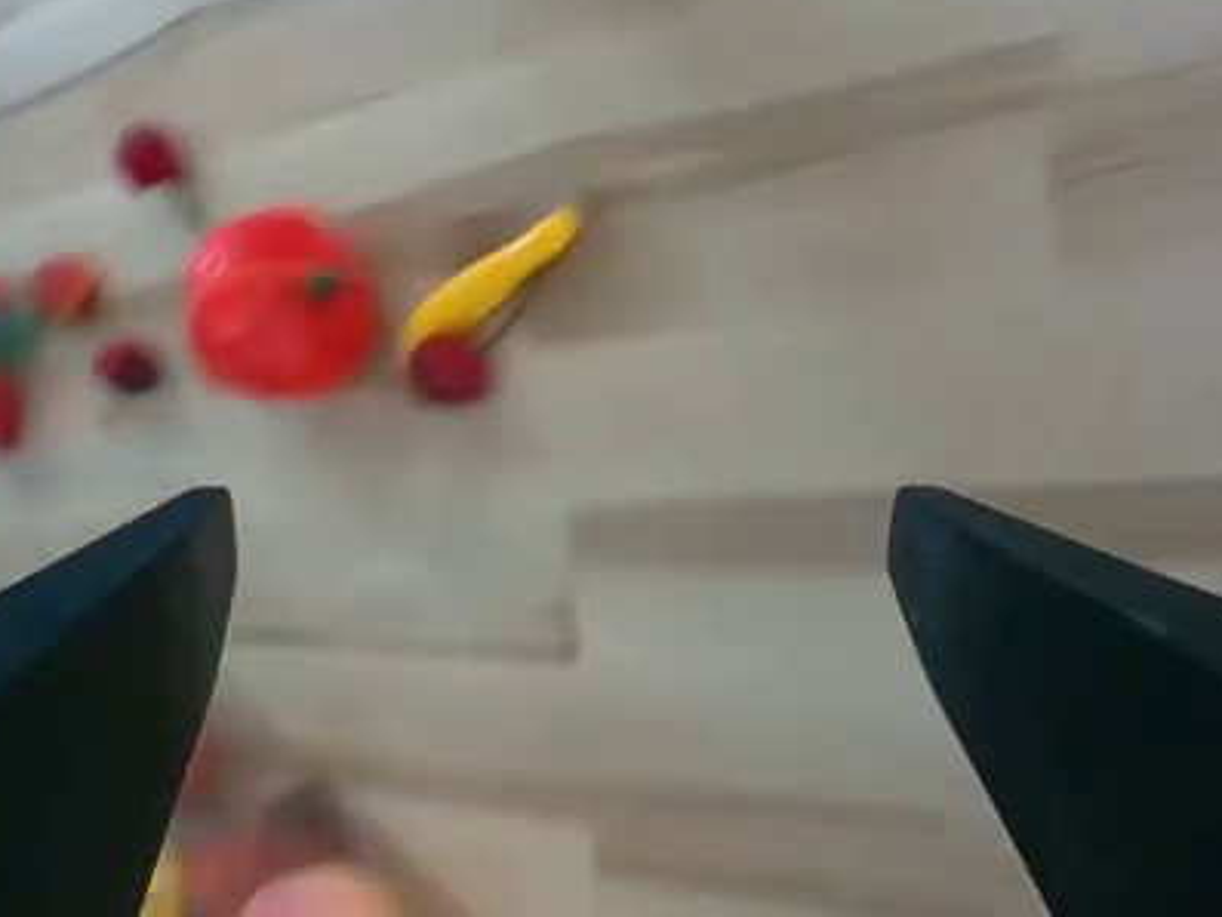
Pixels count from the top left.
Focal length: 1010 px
1. What does the red pepper-like fruit at (287,315) measure across? A rough figure will do. Use a full sentence.
A grasp on the red pepper-like fruit at (287,315) requires a jaw opening of about 0.06 m.
